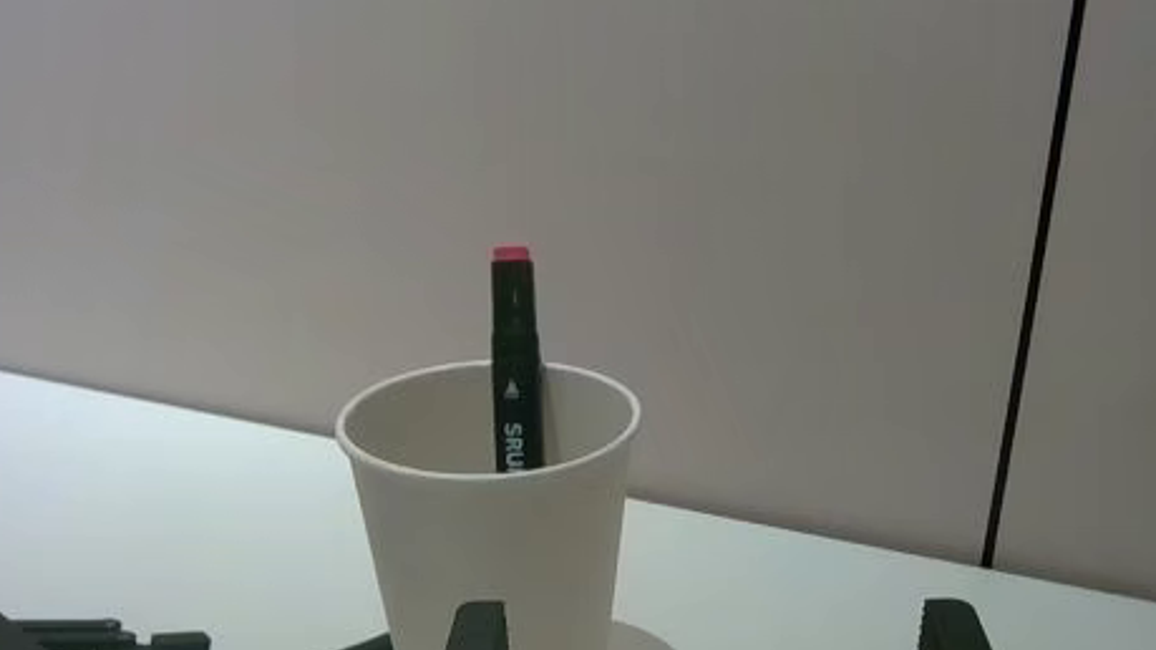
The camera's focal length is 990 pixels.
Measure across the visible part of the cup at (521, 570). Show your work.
Real size ≈ 7.1 cm
Endpoints: (370, 550), (612, 583)
Apparent size = √((612 - 370)² + (583 - 550)²) = 244 px
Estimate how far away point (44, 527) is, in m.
0.446
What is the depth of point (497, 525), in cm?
25.9
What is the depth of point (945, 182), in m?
0.380
